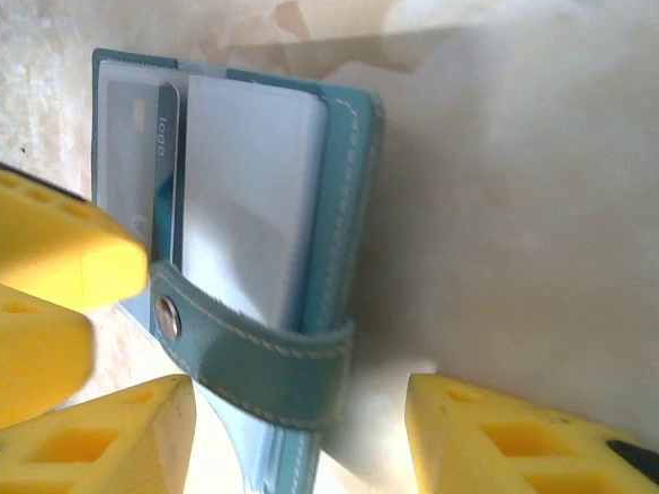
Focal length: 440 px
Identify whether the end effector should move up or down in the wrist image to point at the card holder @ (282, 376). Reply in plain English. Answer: Up in the wrist-cam view.
